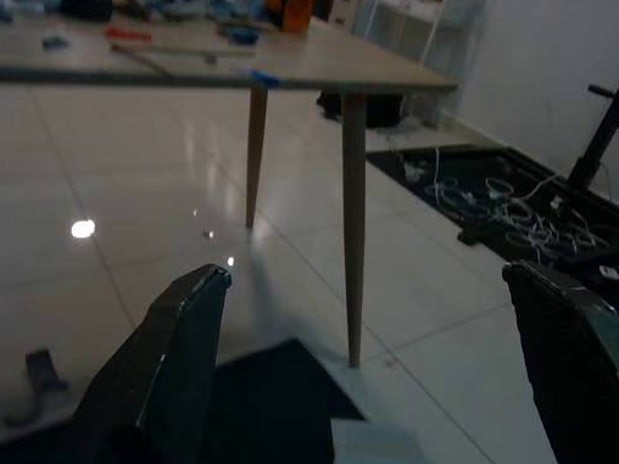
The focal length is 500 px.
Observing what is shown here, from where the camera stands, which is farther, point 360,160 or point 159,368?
point 360,160

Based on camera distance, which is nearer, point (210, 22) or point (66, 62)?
point (66, 62)

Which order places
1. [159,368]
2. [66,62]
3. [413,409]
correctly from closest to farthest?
[159,368] < [66,62] < [413,409]

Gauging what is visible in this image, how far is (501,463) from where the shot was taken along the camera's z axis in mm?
999

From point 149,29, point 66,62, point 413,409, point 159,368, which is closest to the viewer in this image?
point 159,368

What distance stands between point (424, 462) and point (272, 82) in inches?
29.87

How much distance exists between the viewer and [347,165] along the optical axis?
973 millimetres

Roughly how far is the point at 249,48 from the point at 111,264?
0.757 metres

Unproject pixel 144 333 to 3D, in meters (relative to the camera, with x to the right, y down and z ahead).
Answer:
(-0.027, 0.017, 0.084)

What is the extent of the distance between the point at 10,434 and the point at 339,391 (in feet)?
2.015

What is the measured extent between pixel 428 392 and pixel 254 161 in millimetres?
747

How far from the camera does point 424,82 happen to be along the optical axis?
83.4 cm

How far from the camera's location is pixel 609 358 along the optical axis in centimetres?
7.4

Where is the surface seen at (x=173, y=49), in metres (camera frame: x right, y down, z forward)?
(-0.200, -0.270, 0.733)

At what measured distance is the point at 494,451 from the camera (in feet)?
3.353

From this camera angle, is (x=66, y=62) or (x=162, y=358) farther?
(x=66, y=62)

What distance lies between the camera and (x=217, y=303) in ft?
0.338

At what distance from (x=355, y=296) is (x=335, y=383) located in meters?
0.198

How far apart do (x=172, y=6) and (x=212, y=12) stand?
88 mm

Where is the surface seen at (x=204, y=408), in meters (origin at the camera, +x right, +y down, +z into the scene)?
(-0.019, 0.032, 0.092)

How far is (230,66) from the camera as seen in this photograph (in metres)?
0.710

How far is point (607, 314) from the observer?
0.081 m

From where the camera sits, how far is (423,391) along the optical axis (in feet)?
3.707
